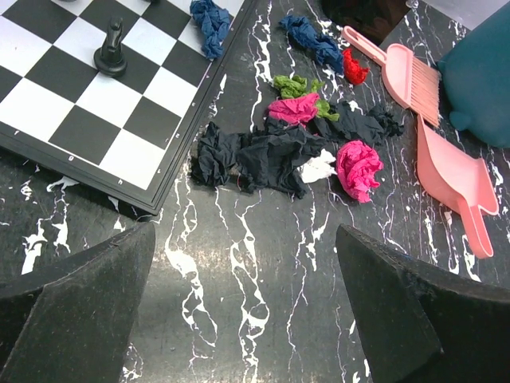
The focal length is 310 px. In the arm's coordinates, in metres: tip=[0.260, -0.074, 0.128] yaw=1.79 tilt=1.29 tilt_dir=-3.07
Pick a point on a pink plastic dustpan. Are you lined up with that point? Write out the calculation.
Pink plastic dustpan: pixel (456, 179)
Going straight down, the gripper lands at: (180, 265)
Gap right in the image ≈ 0.396 m
Gap up in the image ≈ 0.154 m
Image right, in the arm's axes = (cos(yaw), sin(yaw)) = (cos(1.79), sin(1.79)) = (-0.217, 0.976)
Image up, in the arm's axes = (-sin(yaw), cos(yaw)) = (-0.976, -0.217)
Move = gap right * image right + gap up * image up = 0.396 * (-0.217, 0.976) + 0.154 * (-0.976, -0.217) = (-0.236, 0.353) m
New position = tip + move = (0.260, -0.074) + (-0.236, 0.353) = (0.024, 0.279) m
Length of the move = sqrt((-0.236)^2 + 0.353^2) = 0.425 m
Lined up (within 0.02 m)? 0.425 >= 0.02, so no
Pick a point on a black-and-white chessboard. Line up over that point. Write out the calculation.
Black-and-white chessboard: pixel (119, 135)
Going straight down, the gripper lands at: (180, 265)
Gap right in the image ≈ -0.060 m
Gap up in the image ≈ 0.088 m
Image right, in the arm's axes = (cos(yaw), sin(yaw)) = (cos(1.79), sin(1.79)) = (-0.217, 0.976)
Image up, in the arm's axes = (-sin(yaw), cos(yaw)) = (-0.976, -0.217)
Move = gap right * image right + gap up * image up = -0.060 * (-0.217, 0.976) + 0.088 * (-0.976, -0.217) = (-0.073, -0.078) m
New position = tip + move = (0.260, -0.074) + (-0.073, -0.078) = (0.187, -0.152) m
Length of the move = sqrt((-0.073)^2 + (-0.078)^2) = 0.107 m
Lined up to begin with (within 0.02 m)? 0.107 >= 0.02, so no
